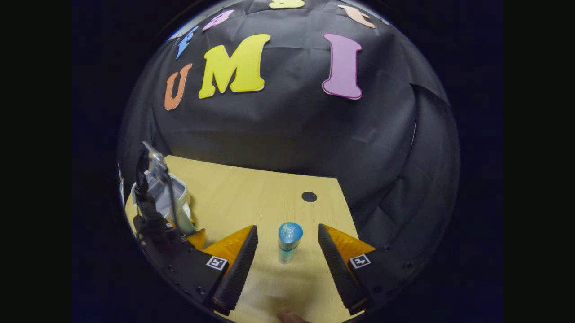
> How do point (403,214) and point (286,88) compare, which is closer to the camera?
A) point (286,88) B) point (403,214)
A)
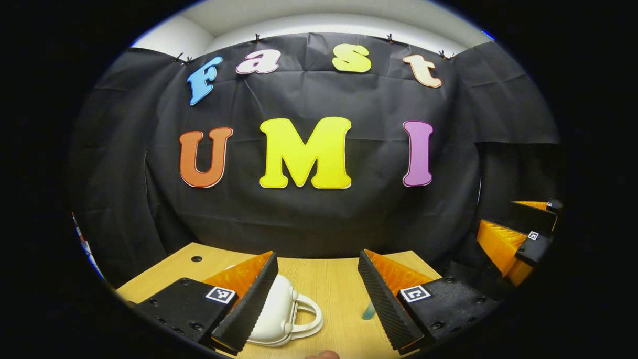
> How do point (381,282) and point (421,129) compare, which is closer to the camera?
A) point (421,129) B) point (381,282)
B)
